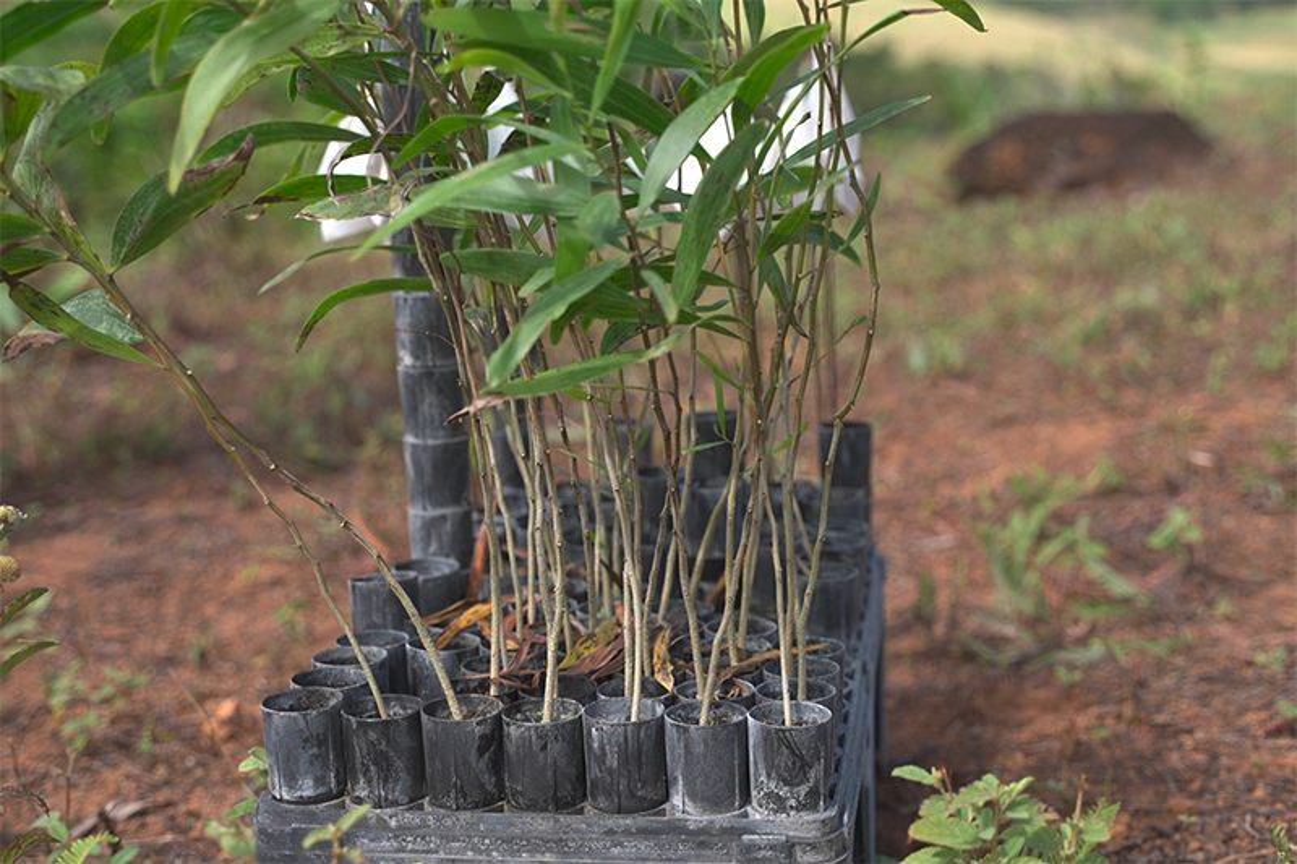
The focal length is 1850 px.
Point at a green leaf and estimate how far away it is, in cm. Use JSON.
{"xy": [550, 41], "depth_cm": 101.9}
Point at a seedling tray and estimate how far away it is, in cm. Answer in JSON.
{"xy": [624, 830], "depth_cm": 120.1}
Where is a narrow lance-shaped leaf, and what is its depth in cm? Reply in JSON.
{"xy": [467, 185], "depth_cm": 99.5}
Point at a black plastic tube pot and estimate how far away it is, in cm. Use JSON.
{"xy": [305, 744], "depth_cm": 122.9}
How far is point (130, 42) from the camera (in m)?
1.074
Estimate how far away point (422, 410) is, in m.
1.637
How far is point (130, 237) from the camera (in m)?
1.124
